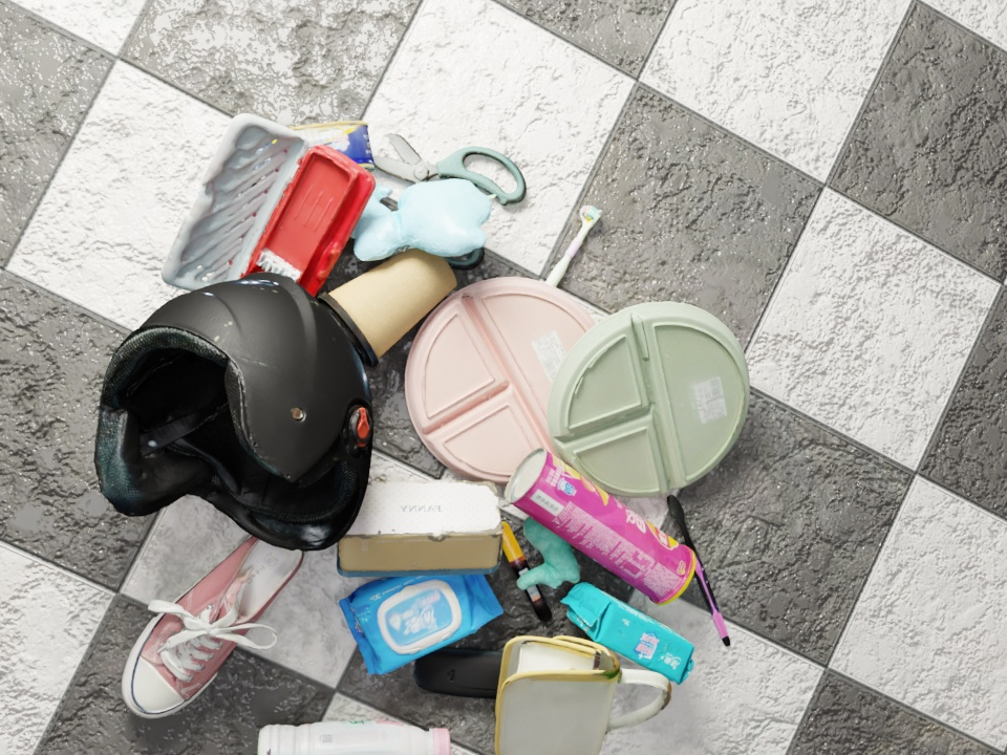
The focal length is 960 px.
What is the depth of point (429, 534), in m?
0.966
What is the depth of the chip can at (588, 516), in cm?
102.5
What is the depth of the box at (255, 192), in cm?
95.9
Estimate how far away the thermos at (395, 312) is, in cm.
100.3
